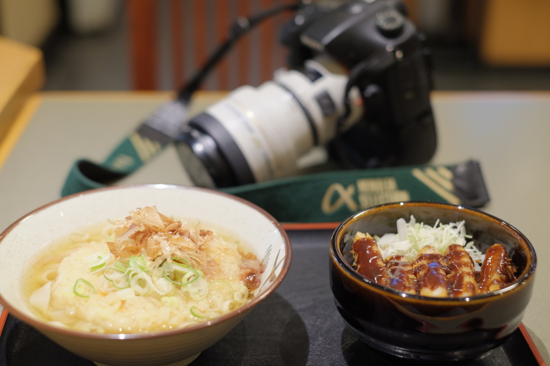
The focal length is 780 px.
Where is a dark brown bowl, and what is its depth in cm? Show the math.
Position in the image: (424, 313)
Opposite edges: (331, 284), (529, 296)
Apparent size = √((529 - 331)² + (296 - 284)²) = 198 px
True size ≈ 11.7 cm
Distance = focal length · true size / apparent size = 780 · 11.7 / 198 = 46.1 cm
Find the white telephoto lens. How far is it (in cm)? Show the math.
Position in the image: (282, 117)
Opposite edges: (237, 145), (347, 80)
Apparent size = √((347 - 237)² + (145 - 80)²) = 128 px
True size ≈ 12.3 cm
Distance = focal length · true size / apparent size = 780 · 12.3 / 128 = 75.0 cm
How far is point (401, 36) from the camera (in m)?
0.710
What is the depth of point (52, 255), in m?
0.531
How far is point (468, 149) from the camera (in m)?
0.851
